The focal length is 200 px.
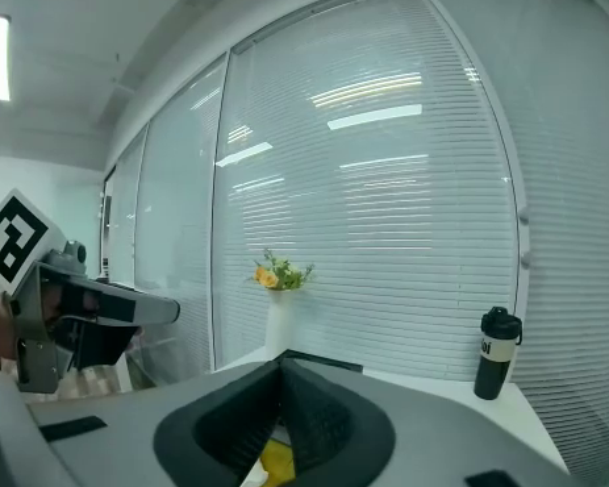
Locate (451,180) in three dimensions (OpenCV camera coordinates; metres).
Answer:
(0.400, -0.174, 0.474)

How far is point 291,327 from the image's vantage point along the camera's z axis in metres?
0.530

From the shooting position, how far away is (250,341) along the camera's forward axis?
0.723 m

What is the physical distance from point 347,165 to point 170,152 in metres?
1.238

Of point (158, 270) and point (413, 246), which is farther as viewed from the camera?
point (158, 270)

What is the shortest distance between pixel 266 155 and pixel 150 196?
3.593 feet

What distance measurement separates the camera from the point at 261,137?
0.774 m

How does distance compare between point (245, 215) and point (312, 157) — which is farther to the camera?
point (245, 215)

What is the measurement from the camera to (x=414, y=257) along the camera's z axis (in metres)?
0.506

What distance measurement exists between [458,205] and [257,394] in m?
0.604

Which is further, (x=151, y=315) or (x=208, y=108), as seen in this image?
(x=208, y=108)

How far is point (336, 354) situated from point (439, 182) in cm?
58.9

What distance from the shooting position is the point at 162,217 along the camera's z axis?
109.9 centimetres

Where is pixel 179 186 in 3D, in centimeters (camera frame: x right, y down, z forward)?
(-72.7, -35.1, 102.6)

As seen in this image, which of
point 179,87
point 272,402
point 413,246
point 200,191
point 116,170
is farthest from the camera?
point 116,170

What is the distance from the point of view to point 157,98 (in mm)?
1434

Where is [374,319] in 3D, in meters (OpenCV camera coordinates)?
(0.203, 0.214, 0.535)

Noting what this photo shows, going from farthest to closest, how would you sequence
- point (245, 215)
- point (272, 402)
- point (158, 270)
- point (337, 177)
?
point (158, 270), point (245, 215), point (337, 177), point (272, 402)

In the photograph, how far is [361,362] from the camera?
0.532m

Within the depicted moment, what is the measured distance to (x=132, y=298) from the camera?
0.128m

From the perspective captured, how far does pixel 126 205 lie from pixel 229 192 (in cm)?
154.0

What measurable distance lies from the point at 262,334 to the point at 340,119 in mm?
829

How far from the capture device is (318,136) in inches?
25.91
